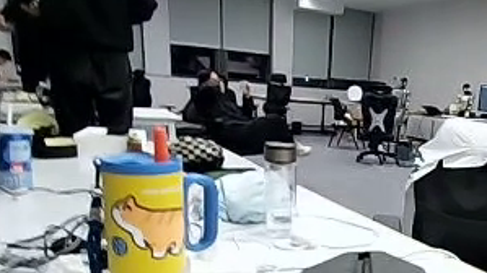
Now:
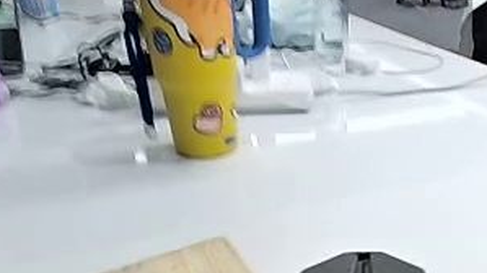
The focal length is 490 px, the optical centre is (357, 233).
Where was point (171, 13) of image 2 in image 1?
[130, 225]
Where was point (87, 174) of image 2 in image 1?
out of view
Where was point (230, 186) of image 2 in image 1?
out of view
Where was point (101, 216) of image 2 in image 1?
out of view
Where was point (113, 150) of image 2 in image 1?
out of view
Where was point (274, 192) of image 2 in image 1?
out of view
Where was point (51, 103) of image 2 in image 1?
out of view
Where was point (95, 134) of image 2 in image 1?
out of view
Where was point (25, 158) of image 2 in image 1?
out of view
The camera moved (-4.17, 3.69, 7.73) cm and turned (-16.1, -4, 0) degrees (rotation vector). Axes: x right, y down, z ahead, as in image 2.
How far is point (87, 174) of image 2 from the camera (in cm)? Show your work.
Same point in image 1: out of view, so can't triangulate
Estimated depth ≈ 47.0 cm
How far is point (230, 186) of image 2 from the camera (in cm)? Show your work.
Same point in image 1: out of view, so can't triangulate
Estimated depth ≈ 46.0 cm
